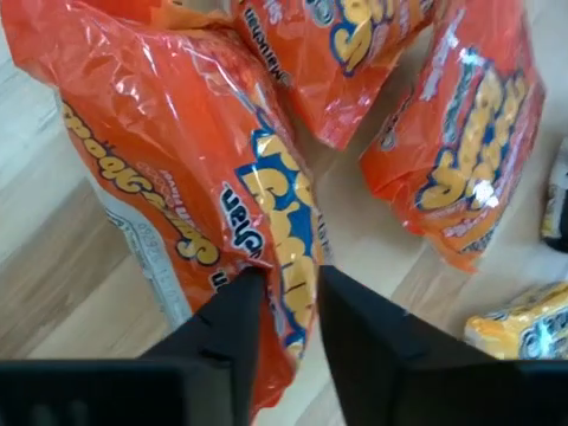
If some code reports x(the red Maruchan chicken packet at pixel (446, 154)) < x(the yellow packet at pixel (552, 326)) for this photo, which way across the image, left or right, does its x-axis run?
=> right
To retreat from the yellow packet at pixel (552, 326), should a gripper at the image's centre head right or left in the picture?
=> left
